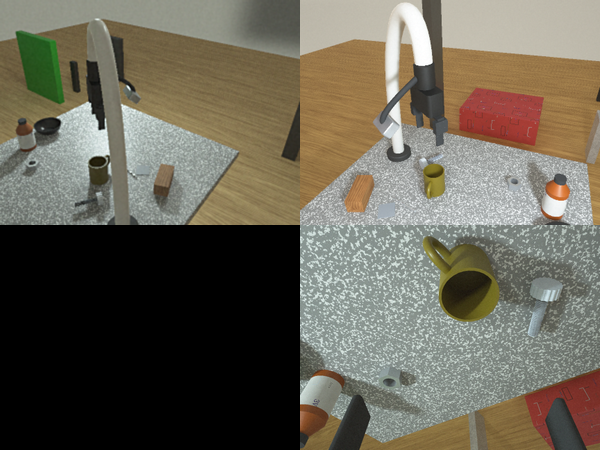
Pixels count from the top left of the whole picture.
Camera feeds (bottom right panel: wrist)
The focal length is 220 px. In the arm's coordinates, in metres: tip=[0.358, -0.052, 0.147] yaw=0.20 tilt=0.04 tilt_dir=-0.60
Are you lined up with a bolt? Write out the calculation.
Bolt: at (543, 294)
Where the gripper would land: (452, 259)
Gap right in the image ≈ 0.116 m
Gap up in the image ≈ -0.034 m
Image right, in the arm's axes = (cos(yaw), sin(yaw)) = (cos(0.20), sin(0.20)) = (0.980, 0.199)
Image up, in the arm's axes = (-sin(yaw), cos(yaw)) = (-0.199, 0.980)
Move = gap right * image right + gap up * image up = 0.116 * (0.980, 0.199) + (-0.034) * (-0.199, 0.980) = (0.120, -0.010) m
Goal = tip + move = (0.358, -0.052) + (0.120, -0.010) = (0.478, -0.062) m
Distance to move = sqrt(0.120^2 + (-0.010)^2) = 0.120 m
Lined up (within 0.02 m)? 0.120 >= 0.02, so no
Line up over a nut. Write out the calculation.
Nut: at (390, 374)
Where the gripper would land: (452, 259)
Gap right in the image ≈ -0.115 m
Gap up in the image ≈ -0.206 m
Image right, in the arm's axes = (cos(yaw), sin(yaw)) = (cos(0.20), sin(0.20)) = (0.980, 0.199)
Image up, in the arm's axes = (-sin(yaw), cos(yaw)) = (-0.199, 0.980)
Move = gap right * image right + gap up * image up = -0.115 * (0.980, 0.199) + (-0.206) * (-0.199, 0.980) = (-0.072, -0.225) m
Goal = tip + move = (0.358, -0.052) + (-0.072, -0.225) = (0.286, -0.277) m
Distance to move = sqrt((-0.072)^2 + (-0.225)^2) = 0.236 m
Lined up before the move (within 0.02 m)? 0.236 >= 0.02, so no
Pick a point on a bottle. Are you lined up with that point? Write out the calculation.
Bottle: at (318, 402)
Where the gripper would land: (452, 259)
Gap right in the image ≈ -0.230 m
Gap up in the image ≈ -0.218 m
Image right, in the arm's axes = (cos(yaw), sin(yaw)) = (cos(0.20), sin(0.20)) = (0.980, 0.199)
Image up, in the arm's axes = (-sin(yaw), cos(yaw)) = (-0.199, 0.980)
Move = gap right * image right + gap up * image up = -0.230 * (0.980, 0.199) + (-0.218) * (-0.199, 0.980) = (-0.182, -0.259) m
Goal = tip + move = (0.358, -0.052) + (-0.182, -0.259) = (0.176, -0.311) m
Distance to move = sqrt((-0.182)^2 + (-0.259)^2) = 0.317 m
Lined up (within 0.02 m)? 0.317 >= 0.02, so no
